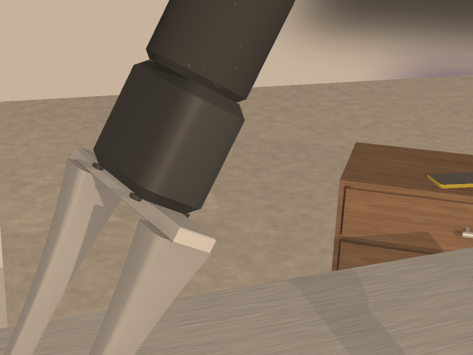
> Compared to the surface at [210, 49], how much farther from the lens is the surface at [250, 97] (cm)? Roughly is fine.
451
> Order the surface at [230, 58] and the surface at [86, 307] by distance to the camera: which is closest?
surface at [230, 58]
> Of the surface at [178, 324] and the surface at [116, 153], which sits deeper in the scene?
surface at [178, 324]
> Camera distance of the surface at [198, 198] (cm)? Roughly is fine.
28
